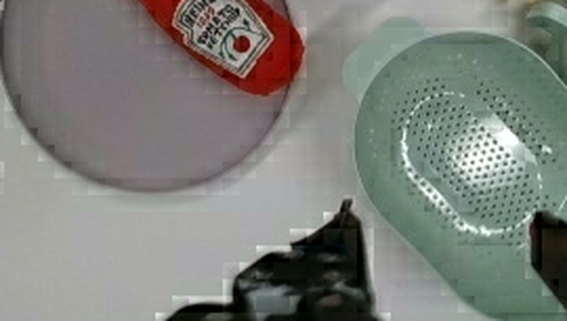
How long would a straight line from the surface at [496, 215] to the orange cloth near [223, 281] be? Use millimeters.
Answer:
not in this picture
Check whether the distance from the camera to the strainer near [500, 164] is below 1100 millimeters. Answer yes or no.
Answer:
yes
